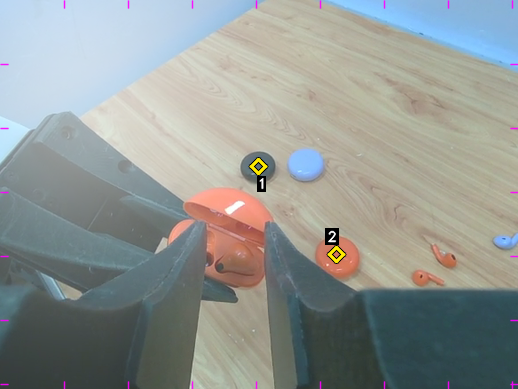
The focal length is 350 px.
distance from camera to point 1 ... 47.6 centimeters
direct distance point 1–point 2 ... 16.2 centimeters
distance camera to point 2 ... 39.0 centimeters
